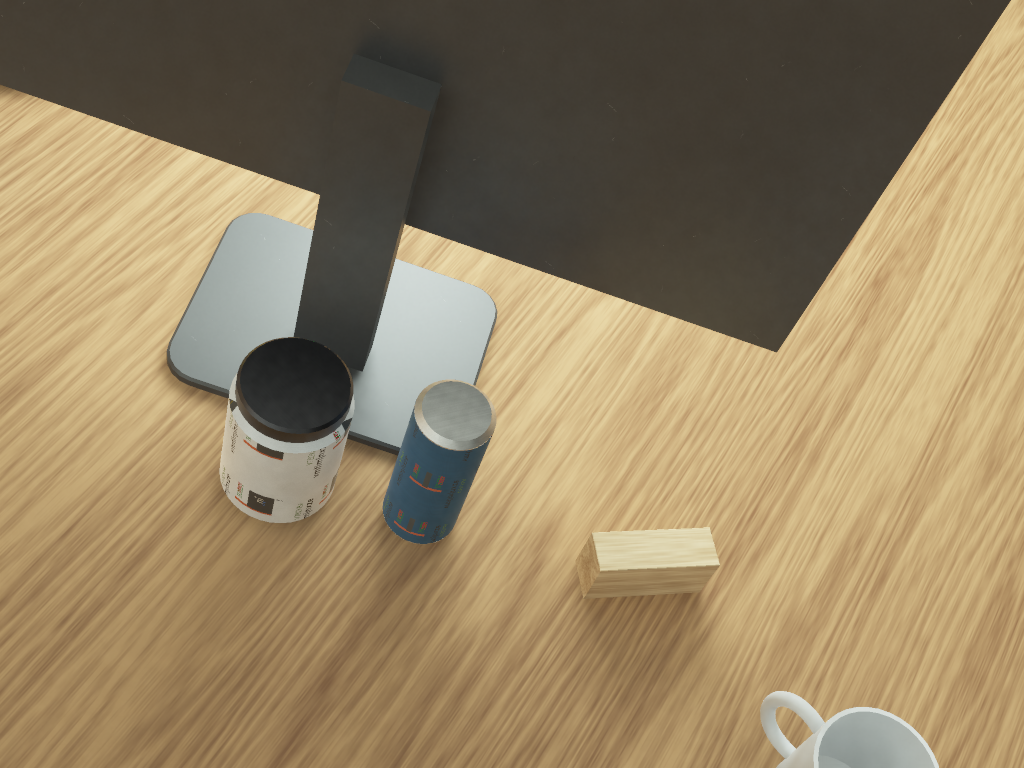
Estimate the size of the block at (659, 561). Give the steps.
Physical span ~ 9.7 cm
Edges: (577, 566), (717, 558)
Apparent span = sqrt((717 - 577)**2 + (566 - 558)**2) = 140 px
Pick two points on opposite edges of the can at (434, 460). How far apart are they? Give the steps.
Physical span ~ 5.1 cm
Edges: (400, 449), (475, 474)
Apparent span = sqrt((475 - 400)**2 + (474 - 449)**2) = 79 px
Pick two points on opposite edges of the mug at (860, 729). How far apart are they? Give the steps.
Physical span ~ 9.7 cm
Edges: (764, 729), (914, 729)
Apparent span = 914 - 764 = 150 px
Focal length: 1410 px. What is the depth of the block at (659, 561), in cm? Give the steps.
Distance from the camera = focal length * physical span / apparent span = 1410 * 9.7 / 140 = 97.7 cm
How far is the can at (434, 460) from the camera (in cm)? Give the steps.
Distance from the camera = focal length * physical span / apparent span = 1410 * 5.1 / 79 = 91.0 cm
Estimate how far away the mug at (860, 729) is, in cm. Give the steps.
Distance from the camera = focal length * physical span / apparent span = 1410 * 9.7 / 150 = 91.2 cm
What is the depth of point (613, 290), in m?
0.950
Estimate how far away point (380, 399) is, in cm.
103.3
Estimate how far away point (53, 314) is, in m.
1.020
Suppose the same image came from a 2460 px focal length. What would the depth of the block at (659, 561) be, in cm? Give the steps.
Distance from the camera = focal length * physical span / apparent span = 2460 * 9.7 / 140 = 170.4 cm
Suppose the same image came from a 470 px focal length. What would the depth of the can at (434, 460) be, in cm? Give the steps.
Distance from the camera = focal length * physical span / apparent span = 470 * 5.1 / 79 = 30.3 cm
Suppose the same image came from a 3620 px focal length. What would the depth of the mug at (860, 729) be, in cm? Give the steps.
Distance from the camera = focal length * physical span / apparent span = 3620 * 9.7 / 150 = 234.1 cm
